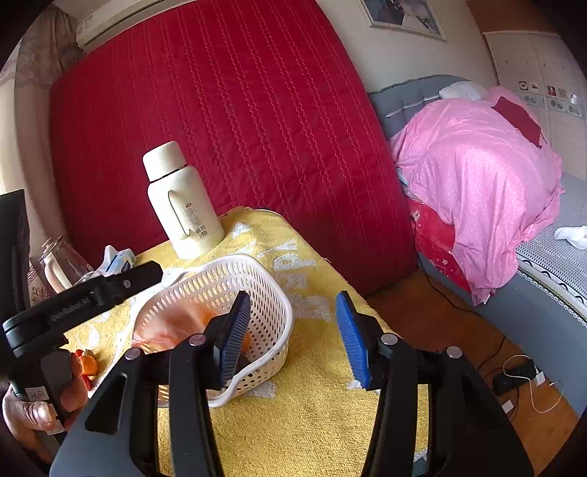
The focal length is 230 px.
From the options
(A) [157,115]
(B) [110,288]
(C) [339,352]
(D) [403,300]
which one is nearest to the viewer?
(B) [110,288]

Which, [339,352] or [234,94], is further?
[234,94]

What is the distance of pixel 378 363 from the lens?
0.232 ft

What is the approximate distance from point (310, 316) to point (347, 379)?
0.301ft

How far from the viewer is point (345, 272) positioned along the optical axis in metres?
1.084

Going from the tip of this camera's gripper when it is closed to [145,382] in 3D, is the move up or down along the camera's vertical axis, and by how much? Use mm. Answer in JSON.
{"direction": "down", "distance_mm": 17}

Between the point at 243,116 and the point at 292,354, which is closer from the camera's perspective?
the point at 292,354

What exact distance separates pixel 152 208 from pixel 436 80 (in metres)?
2.129

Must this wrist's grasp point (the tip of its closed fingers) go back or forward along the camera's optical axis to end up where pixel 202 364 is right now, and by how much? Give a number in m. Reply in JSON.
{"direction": "back", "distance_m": 0.058}

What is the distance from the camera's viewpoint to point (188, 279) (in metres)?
0.256

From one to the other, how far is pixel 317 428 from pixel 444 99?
1.636 metres

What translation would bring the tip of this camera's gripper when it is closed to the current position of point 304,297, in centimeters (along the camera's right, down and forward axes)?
(1.6, 3.6, 15.1)

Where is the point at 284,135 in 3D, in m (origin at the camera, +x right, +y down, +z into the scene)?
(-0.030, -0.462, 0.921)

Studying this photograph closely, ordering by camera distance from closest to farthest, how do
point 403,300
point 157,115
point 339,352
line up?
1. point 339,352
2. point 157,115
3. point 403,300

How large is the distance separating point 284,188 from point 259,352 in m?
0.819

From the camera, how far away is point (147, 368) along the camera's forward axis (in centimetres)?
6.5

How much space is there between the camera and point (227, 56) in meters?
0.784

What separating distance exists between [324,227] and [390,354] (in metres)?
0.962

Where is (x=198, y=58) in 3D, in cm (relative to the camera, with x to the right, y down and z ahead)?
(-44.4, -87.6, 75.4)

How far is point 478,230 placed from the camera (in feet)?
2.149

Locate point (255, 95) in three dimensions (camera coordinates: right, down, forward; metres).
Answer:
(-0.160, -0.656, 0.861)

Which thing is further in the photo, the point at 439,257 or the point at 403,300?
the point at 403,300

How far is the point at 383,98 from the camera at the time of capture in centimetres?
112.7

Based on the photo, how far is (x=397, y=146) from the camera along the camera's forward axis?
1.128 metres

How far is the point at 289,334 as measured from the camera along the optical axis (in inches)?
6.00

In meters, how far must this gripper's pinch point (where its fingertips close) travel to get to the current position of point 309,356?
0.110

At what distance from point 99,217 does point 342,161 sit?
122.5cm
